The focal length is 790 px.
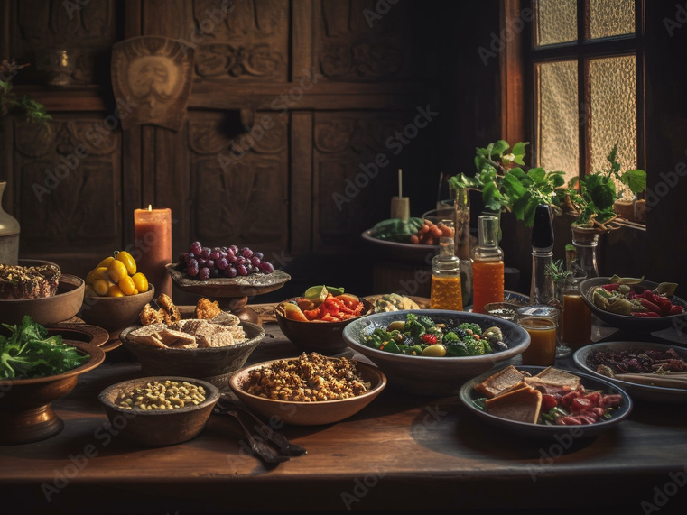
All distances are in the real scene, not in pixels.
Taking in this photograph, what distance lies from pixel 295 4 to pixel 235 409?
390cm

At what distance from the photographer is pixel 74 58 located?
16.8 ft

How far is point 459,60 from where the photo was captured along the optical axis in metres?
5.00

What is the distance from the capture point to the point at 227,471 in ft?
5.37

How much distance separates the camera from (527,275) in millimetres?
4333

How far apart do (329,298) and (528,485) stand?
0.97 m

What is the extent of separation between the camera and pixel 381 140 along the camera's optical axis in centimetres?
545

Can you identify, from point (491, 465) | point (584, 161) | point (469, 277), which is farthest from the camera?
point (584, 161)

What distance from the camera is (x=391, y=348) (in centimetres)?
205

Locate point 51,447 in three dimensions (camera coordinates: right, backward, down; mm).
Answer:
(-647, -1737, 423)

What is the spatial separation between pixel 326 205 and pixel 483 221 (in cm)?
304

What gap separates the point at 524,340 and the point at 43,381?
1193 mm

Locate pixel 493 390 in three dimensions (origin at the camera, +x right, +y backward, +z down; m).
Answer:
(0.36, -1.93, 0.32)

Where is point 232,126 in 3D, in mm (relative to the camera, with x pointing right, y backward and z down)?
(-750, -5318, -884)

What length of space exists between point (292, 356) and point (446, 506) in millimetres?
839

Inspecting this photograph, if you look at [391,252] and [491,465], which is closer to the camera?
[491,465]

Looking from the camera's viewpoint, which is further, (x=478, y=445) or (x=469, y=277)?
(x=469, y=277)

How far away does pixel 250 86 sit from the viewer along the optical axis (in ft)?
17.2

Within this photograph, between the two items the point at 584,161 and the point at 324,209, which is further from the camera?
the point at 324,209

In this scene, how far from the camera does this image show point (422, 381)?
2043mm

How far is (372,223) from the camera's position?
5.55 metres

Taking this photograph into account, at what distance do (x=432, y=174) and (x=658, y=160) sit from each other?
2691mm

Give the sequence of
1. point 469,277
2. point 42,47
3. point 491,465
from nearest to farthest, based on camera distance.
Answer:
point 491,465, point 469,277, point 42,47
